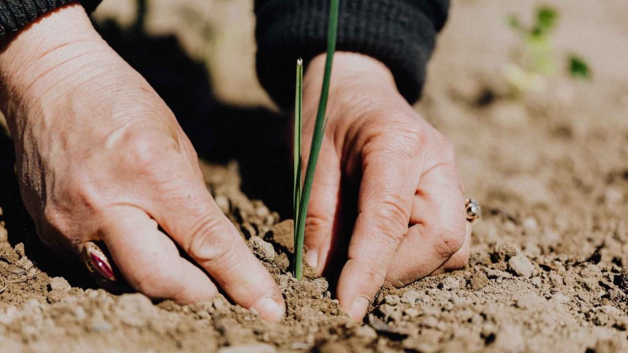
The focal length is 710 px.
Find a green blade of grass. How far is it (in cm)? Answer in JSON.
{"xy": [297, 142], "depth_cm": 29.9}
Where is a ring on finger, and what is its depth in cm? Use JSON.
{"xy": [98, 261], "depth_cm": 28.5}
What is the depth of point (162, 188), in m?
0.282
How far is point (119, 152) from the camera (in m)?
0.283
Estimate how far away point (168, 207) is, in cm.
28.3
